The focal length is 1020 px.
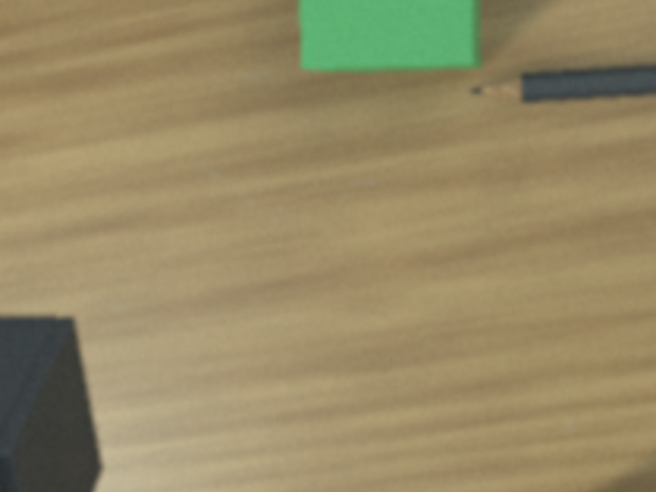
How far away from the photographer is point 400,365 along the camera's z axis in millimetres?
366

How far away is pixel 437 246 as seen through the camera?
357 millimetres

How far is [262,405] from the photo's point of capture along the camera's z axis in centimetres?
37.8

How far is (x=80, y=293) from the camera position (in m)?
0.386

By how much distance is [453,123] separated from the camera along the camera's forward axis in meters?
0.350
